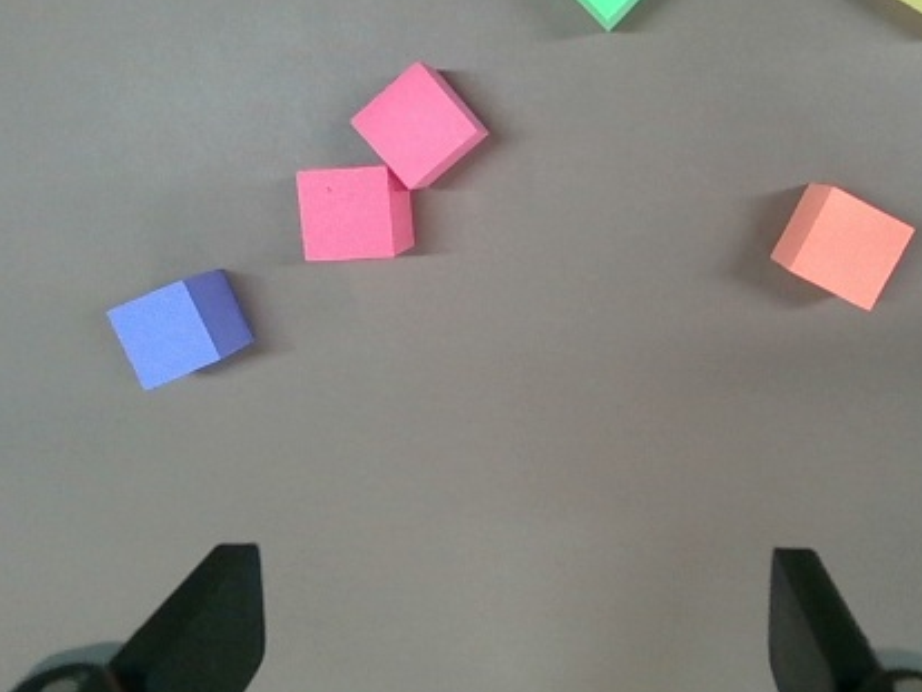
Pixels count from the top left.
Input: need width of the orange block @ (842, 241)
Output: 7.2 centimeters
Input: Can the hand, opened 4 centimeters, get around the pink block @ (417, 123)? (Y/N)
Output: N
Input: Find the depth of the orange block @ (842, 241).
Output: 55.4 centimeters
Input: Could you estimate how far the pink block @ (417, 123) is from the camera?
Output: 55.7 centimeters
